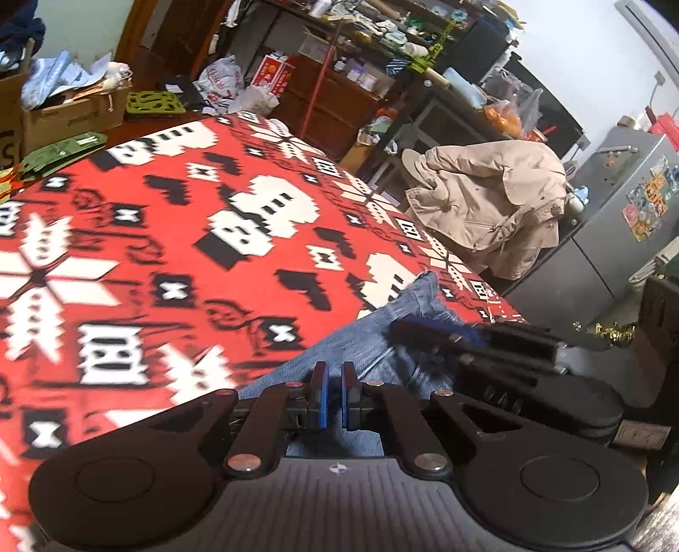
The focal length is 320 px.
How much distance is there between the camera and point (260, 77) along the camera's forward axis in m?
1.493

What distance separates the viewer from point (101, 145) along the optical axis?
0.805 m

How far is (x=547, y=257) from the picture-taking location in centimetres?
125.9

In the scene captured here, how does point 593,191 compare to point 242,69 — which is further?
point 242,69

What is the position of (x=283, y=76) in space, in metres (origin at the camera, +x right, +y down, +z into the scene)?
(-0.324, -1.270, 1.473)

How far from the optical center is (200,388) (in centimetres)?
13.6

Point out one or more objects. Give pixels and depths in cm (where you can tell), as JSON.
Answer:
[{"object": "beige jacket", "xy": [487, 203], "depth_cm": 83.3}, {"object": "grey fridge", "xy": [615, 203]}]

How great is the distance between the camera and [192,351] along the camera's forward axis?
0.145 m

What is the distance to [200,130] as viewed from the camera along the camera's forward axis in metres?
0.275

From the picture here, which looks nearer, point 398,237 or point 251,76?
point 398,237

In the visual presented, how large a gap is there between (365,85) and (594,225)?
130.7 cm

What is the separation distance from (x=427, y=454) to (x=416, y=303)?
20.5cm

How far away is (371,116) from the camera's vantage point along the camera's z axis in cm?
140.3

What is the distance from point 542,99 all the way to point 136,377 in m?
1.995

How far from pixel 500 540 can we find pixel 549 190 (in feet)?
3.086

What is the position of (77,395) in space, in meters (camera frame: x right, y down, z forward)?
(-0.114, 0.043, 0.096)

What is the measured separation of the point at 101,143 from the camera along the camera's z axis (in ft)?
2.638

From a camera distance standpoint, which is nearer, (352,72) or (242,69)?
(352,72)
